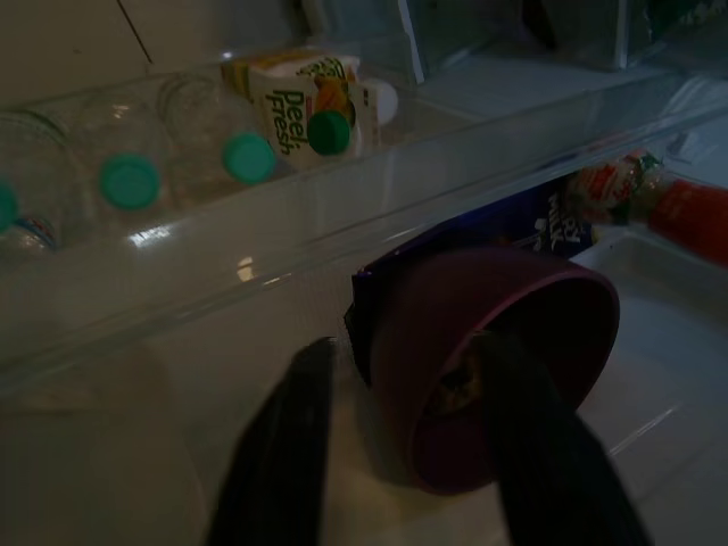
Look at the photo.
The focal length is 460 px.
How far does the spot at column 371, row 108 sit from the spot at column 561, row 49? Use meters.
About 0.408 meters, straight-line.
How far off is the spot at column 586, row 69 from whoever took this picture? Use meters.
It's about 0.535 meters away.
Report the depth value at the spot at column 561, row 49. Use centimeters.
Its depth is about 58.1 centimeters.
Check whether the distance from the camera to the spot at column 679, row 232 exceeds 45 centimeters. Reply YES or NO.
NO
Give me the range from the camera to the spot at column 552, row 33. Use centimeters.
Looks like 58.4 centimeters.
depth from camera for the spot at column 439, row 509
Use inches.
Maybe 7.3 inches.
